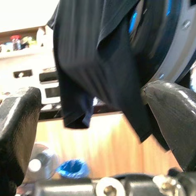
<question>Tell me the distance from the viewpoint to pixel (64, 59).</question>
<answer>Around 48.7 cm</answer>
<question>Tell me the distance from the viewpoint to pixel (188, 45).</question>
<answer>Around 26.8 cm</answer>
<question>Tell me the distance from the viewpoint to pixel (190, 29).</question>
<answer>Around 25.8 cm</answer>
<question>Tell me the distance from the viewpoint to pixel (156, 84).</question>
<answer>Around 9.5 cm</answer>
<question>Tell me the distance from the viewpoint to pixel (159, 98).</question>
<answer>Around 9.1 cm</answer>
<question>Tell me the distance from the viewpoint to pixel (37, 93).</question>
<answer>Around 8.4 cm</answer>
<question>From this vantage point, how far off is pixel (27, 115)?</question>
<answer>Around 6.8 cm</answer>
